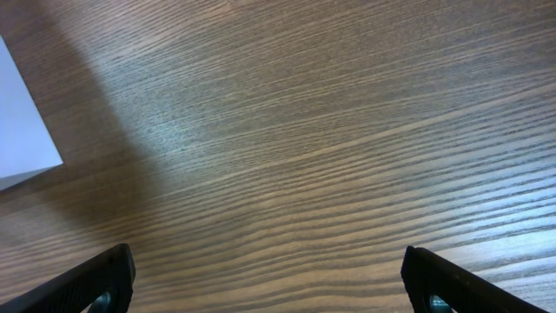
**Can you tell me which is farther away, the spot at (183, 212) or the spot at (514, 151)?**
the spot at (183, 212)

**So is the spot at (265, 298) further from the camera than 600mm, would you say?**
no

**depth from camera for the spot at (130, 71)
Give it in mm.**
240mm

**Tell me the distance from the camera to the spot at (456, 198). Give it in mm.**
217mm

